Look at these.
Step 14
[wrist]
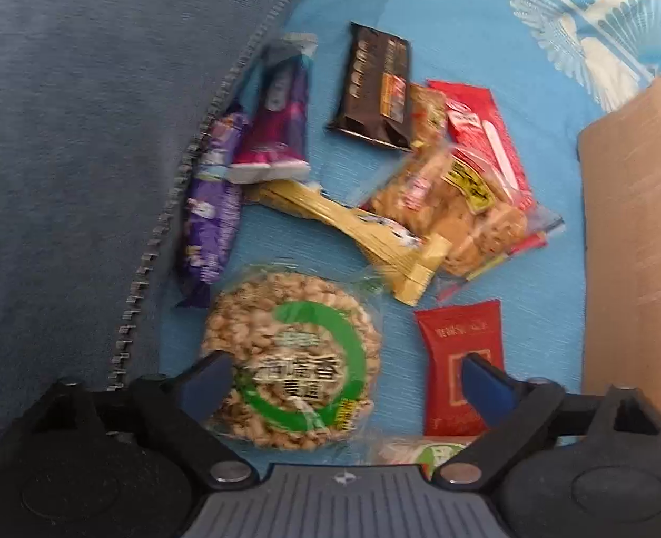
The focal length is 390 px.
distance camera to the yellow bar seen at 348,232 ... 0.20 m
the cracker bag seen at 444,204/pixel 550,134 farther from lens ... pixel 550,134
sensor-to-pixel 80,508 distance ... 0.04 m
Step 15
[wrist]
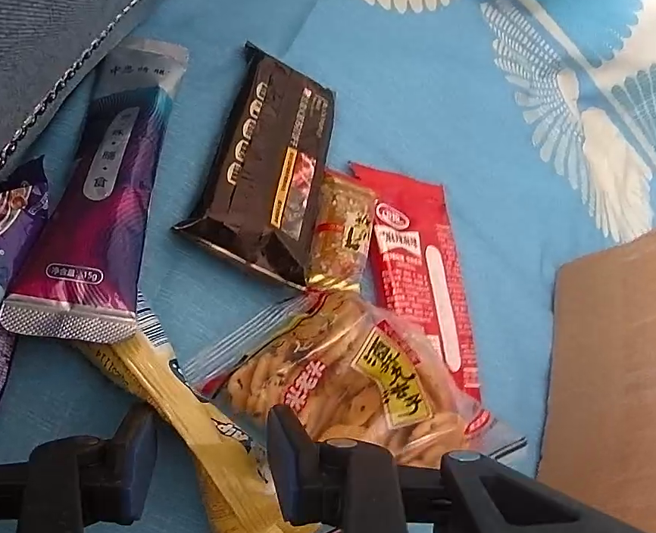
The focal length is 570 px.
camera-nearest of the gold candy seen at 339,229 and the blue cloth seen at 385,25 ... the gold candy
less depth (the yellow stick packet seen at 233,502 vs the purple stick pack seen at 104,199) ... the yellow stick packet
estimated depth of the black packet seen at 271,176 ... 0.22 m
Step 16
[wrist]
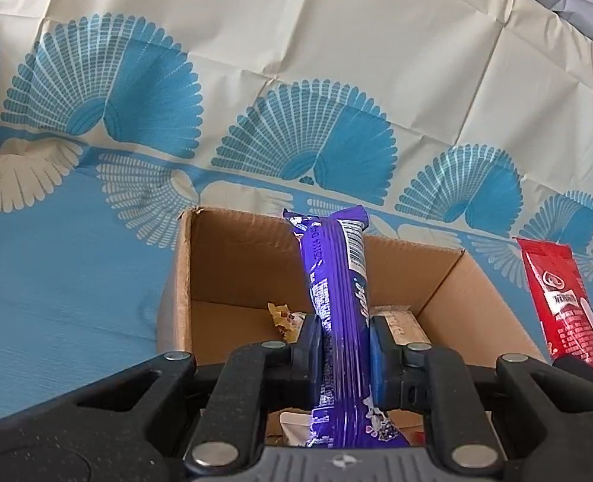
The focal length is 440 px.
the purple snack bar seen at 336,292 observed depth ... 0.14 m
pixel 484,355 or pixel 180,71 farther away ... pixel 180,71
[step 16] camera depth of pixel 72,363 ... 0.32 m
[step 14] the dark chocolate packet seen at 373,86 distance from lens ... 0.24 m
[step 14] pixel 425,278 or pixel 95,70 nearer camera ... pixel 95,70
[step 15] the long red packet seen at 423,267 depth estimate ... 0.27 m
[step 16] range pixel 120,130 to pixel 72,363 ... 0.30 m
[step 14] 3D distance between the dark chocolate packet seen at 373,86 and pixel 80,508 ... 0.26 m
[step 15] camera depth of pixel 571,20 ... 0.44 m
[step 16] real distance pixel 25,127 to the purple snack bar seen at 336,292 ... 0.50 m
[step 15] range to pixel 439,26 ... 0.38 m
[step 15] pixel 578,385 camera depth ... 0.29 m
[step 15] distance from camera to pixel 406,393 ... 0.18 m
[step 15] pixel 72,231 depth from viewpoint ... 0.16 m
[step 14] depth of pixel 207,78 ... 0.15 m
